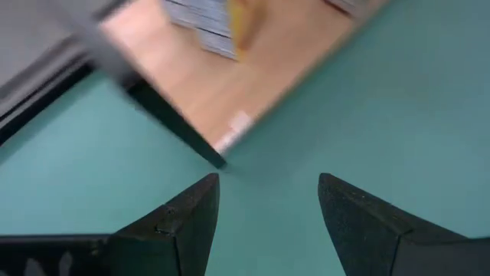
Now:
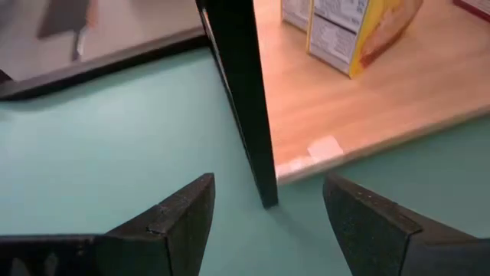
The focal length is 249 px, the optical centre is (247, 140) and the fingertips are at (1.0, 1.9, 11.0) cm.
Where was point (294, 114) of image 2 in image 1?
[211, 106]
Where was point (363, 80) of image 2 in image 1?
[249, 61]
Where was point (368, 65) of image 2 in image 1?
[249, 47]
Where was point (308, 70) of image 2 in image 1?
[207, 65]
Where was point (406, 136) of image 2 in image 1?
[287, 91]
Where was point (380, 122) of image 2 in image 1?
[268, 88]
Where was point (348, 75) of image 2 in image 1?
[237, 60]
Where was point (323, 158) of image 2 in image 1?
[241, 127]
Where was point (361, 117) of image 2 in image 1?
[256, 89]
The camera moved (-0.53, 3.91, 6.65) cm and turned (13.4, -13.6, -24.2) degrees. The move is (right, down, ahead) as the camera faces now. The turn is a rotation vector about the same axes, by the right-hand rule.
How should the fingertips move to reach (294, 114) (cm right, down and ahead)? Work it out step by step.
In image 1: (211, 106)
Lens distortion: small
With the camera's turn undone = (211, 106) rotated by (-13.4, 13.6, 24.2) degrees = (274, 164)
Shift in y = 164 - 114 = 50 px
Pixels from centre = 164 - 140 = 24 px
Depth = (focal length · move down - pixels from centre · move ahead) / shift = (249 · 3.91 - 24 · 6.65) / 50 = (973.59 - 159.6) / 50 = 813.99 / 50 = 16.3 cm
Right of the camera = (x - centre x) · depth / focal length = (294 - 247) · 16.3 / 249 = 3.1 cm
Down from the camera = (y - centre y) · depth / focal length = (114 - 140) · 16.3 / 249 = -1.7 cm
From the fingertips = (right, down, depth) - fingertips = (3.1, -1.7, 16.3) - (1.0, 1.9, 11.0) = (2.1, -3.6, 5.3) cm
Between the fingers? no
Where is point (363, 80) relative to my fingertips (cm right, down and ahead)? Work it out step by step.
In image 1: (249, 61)
Lens distortion: small
With the camera's turn undone = (249, 61) rotated by (-13.4, 13.6, 24.2) degrees = (327, 138)
Shift in y = 138 - 80 = 58 px
Pixels from centre = 138 - 140 = -2 px
Depth = (focal length · move down - pixels from centre · move ahead) / shift = (249 · 3.91 - (-2) · 6.65) / 58 = (973.59 - (-13.3)) / 58 = 986.89 / 58 = 17.0 cm
Right of the camera = (x - centre x) · depth / focal length = (363 - 247) · 17.0 / 249 = 7.9 cm
Down from the camera = (y - centre y) · depth / focal length = (80 - 140) · 17.0 / 249 = -4.1 cm
From the fingertips = (right, down, depth) - fingertips = (7.9, -4.1, 17.0) - (1.0, 1.9, 11.0) = (6.9, -6.0, 6.0) cm
Between the fingers? no
